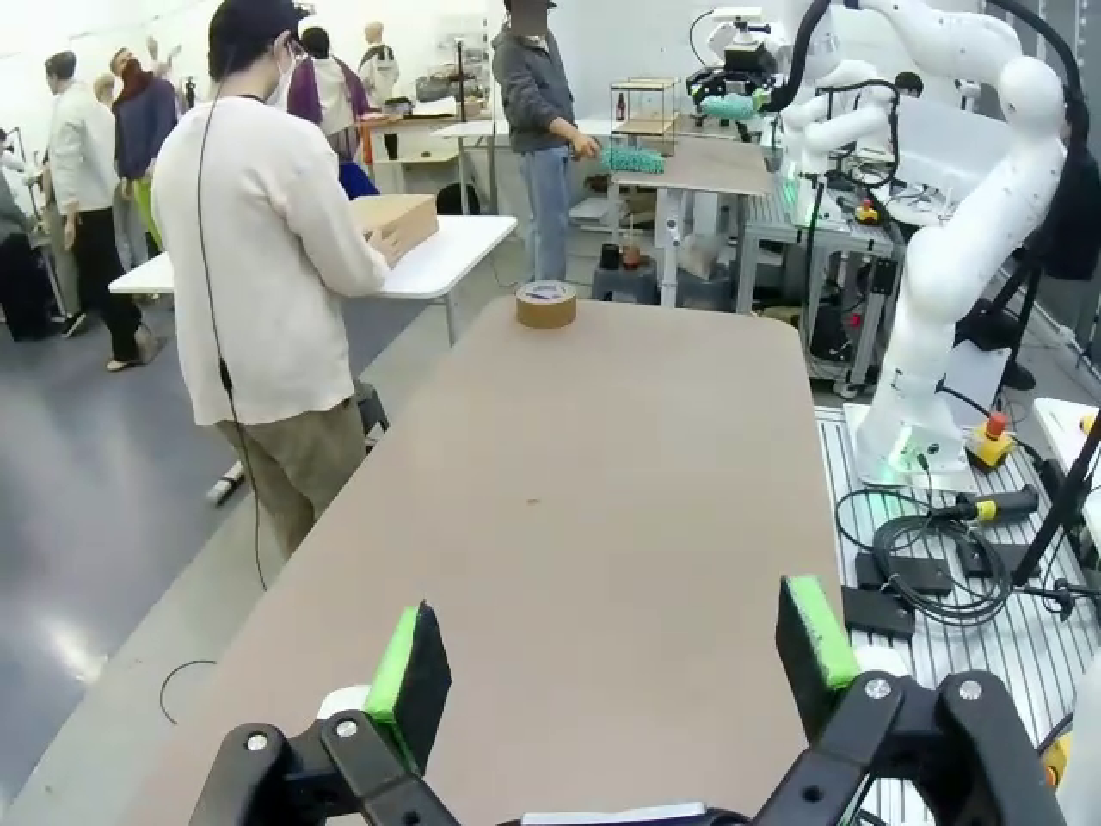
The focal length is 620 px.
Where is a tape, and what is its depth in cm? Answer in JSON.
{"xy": [546, 303], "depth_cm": 108.8}
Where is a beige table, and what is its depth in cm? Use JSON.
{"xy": [620, 482], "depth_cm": 75.8}
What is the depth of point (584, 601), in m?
0.606
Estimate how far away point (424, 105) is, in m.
4.177
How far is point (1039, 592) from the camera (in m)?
0.634
